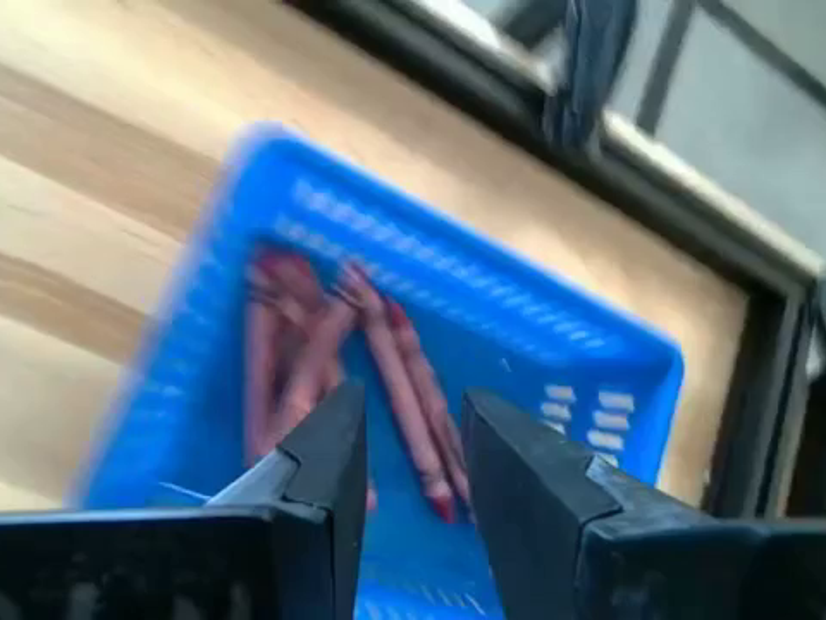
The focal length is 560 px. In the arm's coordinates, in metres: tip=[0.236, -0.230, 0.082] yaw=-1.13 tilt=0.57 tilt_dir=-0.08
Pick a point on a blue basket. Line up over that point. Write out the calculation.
Blue basket: at (523, 338)
Going straight down, the gripper lands at: (324, 394)
Gap right in the picture ≈ 0.073 m
Gap up in the picture ≈ 0.021 m
Picture right, in the arm's axes = (cos(yaw), sin(yaw)) = (cos(-1.13), sin(-1.13)) = (0.427, -0.904)
Picture up, in the arm's axes = (-sin(yaw), cos(yaw)) = (0.904, 0.427)
Move = gap right × picture right + gap up × picture up = 0.073 × (0.427, -0.904) + 0.021 × (0.904, 0.427) = (0.050, -0.057) m
Goal = tip + move = (0.236, -0.230) + (0.050, -0.057) = (0.286, -0.287) m
Distance to move = √(0.050² + (-0.057)²) = 0.076 m
Lined up before moving (within 0.02 m)? 0.076 ≥ 0.02, so no
